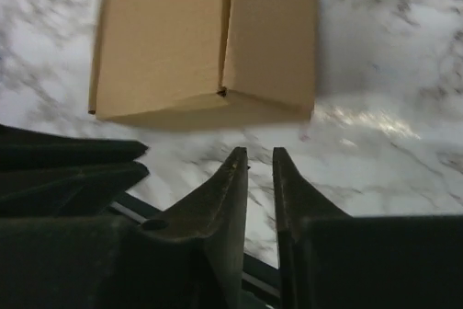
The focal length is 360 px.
[request] From the wrist camera, does the box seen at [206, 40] show up left or right of the gripper?
[reply] left
[request] How far forward along the gripper's axis does the box sit relative to the gripper's fingertips?
[reply] 0.036 metres
